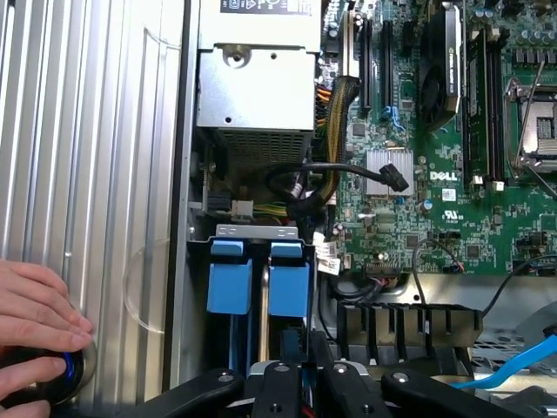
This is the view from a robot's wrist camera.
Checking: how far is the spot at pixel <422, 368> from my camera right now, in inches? Depth: 9.2 inches.
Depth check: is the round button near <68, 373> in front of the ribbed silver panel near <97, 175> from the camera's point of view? Yes.
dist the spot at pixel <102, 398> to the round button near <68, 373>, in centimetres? About 5.2 centimetres, straight-line.
